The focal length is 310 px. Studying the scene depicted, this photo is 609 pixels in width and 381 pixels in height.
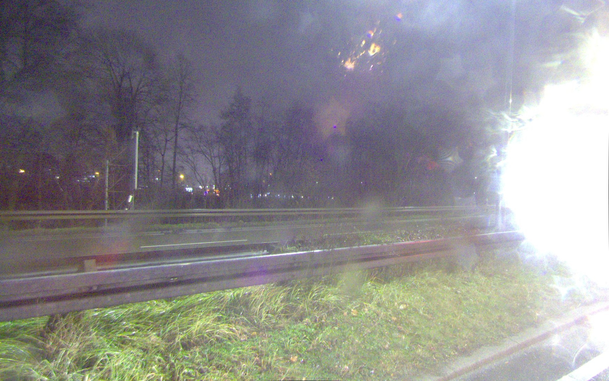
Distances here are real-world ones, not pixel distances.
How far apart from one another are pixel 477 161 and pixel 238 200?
3108cm

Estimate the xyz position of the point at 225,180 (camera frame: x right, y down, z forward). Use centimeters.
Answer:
(-458, -67, 1756)

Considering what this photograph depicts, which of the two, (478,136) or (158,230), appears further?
(478,136)

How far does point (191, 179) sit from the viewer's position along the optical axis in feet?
55.6

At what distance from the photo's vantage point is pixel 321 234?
4.26m

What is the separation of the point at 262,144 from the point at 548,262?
121ft

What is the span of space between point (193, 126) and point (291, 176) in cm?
2399

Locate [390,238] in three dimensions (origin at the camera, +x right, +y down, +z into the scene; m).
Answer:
(1.17, 0.62, 4.38)

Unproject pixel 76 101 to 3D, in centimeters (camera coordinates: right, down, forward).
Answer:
(-1480, -565, 2010)

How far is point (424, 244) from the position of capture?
184 inches

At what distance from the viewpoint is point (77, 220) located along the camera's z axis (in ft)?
41.3

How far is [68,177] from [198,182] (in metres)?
5.69

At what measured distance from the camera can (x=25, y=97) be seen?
56.0 feet

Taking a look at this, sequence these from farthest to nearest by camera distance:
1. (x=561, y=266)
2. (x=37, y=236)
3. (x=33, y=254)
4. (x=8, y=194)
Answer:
1. (x=8, y=194)
2. (x=37, y=236)
3. (x=33, y=254)
4. (x=561, y=266)

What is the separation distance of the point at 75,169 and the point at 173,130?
22499 mm

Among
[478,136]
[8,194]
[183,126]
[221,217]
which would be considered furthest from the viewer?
[183,126]

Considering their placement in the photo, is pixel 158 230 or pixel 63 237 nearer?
pixel 63 237

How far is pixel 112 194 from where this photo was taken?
12.8 m

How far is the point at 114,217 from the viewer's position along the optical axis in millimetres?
12813

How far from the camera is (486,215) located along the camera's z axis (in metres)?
6.20

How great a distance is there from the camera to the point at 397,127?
81.8ft

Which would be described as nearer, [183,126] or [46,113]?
[46,113]

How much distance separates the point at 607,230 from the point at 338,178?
16.4 metres
